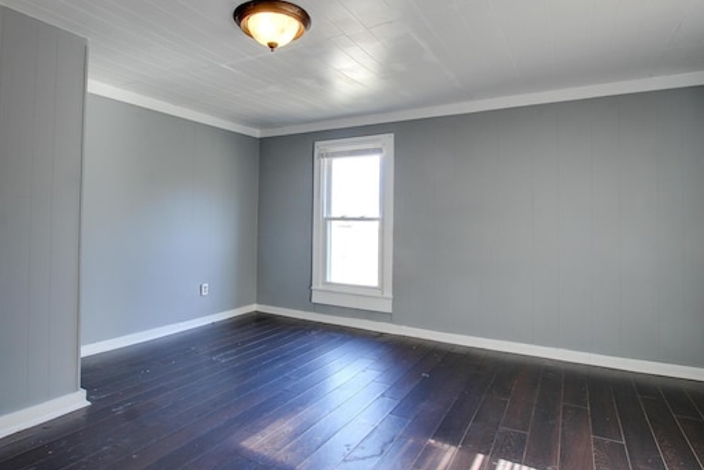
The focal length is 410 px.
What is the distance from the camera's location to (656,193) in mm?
3494

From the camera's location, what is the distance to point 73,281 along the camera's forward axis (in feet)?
8.37

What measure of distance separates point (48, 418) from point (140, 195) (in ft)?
6.86

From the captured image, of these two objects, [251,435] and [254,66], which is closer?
[251,435]

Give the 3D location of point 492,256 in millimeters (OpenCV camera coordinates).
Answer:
(1331, 204, 4065)

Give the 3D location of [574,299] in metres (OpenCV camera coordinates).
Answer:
(1.92, 0.55, 3.75)

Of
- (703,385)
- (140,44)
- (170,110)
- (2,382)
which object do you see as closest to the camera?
(2,382)

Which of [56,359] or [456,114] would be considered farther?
[456,114]

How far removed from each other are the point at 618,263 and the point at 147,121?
443 centimetres

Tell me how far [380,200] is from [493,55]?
2022mm

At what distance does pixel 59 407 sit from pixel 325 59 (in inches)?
113

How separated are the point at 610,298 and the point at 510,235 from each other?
93cm

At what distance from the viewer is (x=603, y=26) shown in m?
2.54

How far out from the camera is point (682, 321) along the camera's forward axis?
11.2 feet

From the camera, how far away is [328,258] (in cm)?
497

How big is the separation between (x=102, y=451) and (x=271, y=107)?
329 cm

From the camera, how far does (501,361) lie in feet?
12.3

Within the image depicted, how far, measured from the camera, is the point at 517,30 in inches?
102

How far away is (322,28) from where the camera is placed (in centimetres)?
249

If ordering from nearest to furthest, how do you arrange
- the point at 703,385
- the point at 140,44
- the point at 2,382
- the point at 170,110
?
the point at 2,382 → the point at 140,44 → the point at 703,385 → the point at 170,110

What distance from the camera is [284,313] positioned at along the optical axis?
518 centimetres

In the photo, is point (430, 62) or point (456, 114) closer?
point (430, 62)

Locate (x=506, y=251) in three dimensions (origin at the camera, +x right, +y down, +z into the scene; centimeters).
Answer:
(144, 15, 401)
